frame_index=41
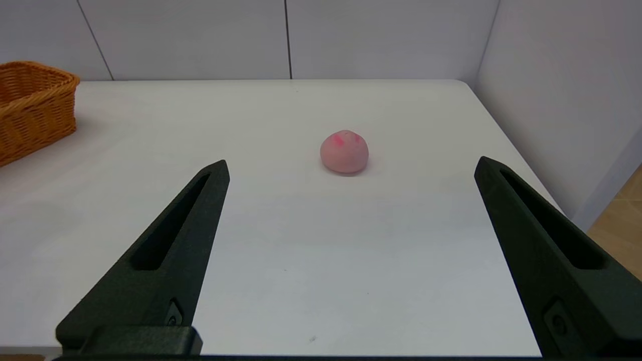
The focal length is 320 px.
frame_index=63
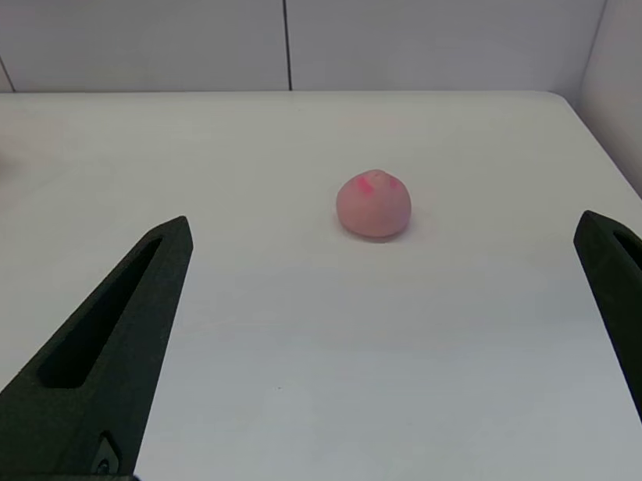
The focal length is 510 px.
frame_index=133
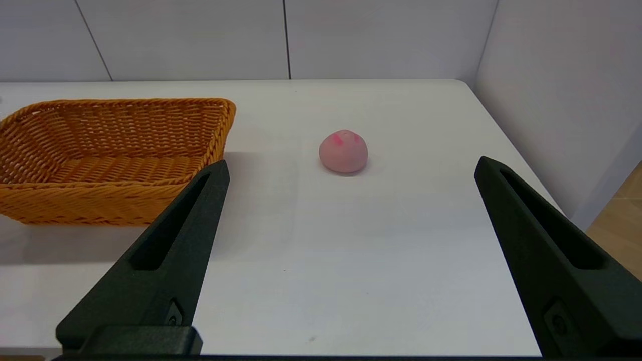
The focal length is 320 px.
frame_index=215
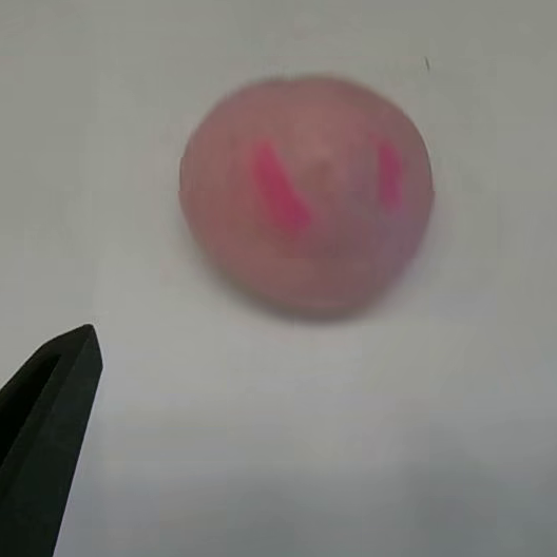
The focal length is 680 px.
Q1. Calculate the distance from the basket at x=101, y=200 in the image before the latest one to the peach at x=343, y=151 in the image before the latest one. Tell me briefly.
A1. About 26 centimeters, straight-line.

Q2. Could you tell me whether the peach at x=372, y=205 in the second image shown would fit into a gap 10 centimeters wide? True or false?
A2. true

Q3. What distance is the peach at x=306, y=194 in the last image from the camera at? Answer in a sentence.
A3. The depth is 16 centimeters.

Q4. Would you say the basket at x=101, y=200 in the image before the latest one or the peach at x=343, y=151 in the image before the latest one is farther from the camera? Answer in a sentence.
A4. The more distant is the peach.

